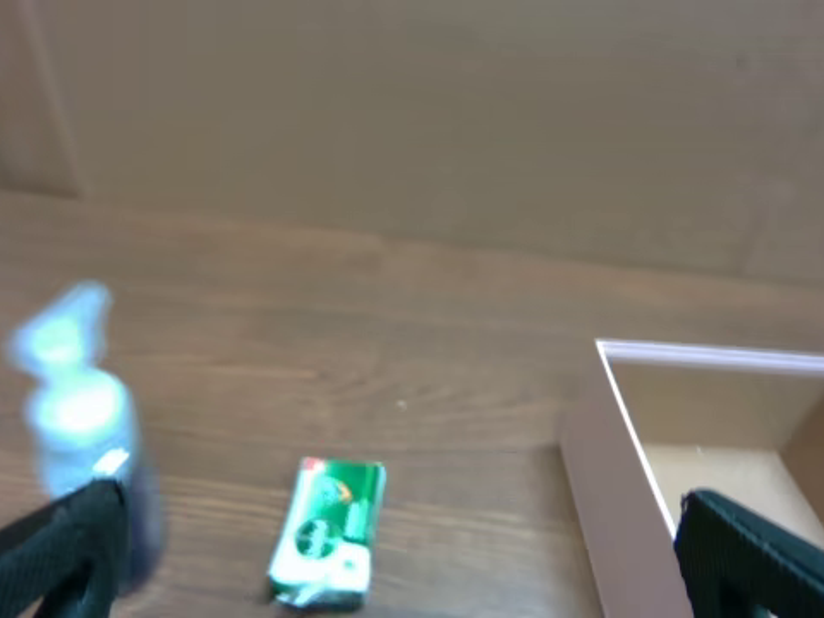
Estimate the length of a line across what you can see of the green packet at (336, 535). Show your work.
Actual size ≈ 5.2 cm
Edge pixels: (283, 527), (372, 541)
Apparent size = √((372 − 283)² + (541 − 527)²) = 90 px
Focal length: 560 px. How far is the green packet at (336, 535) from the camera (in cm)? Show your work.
Distance from the camera = focal length × actual size ÷ apparent size = 560 × 5.2 ÷ 90 = 32.4 cm
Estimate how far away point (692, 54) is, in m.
0.53
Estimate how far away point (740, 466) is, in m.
0.42
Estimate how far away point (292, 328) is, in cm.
51.5
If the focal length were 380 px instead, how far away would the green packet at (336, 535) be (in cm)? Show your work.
Distance from the camera = focal length × actual size ÷ apparent size = 380 × 5.2 ÷ 90 = 22.0 cm
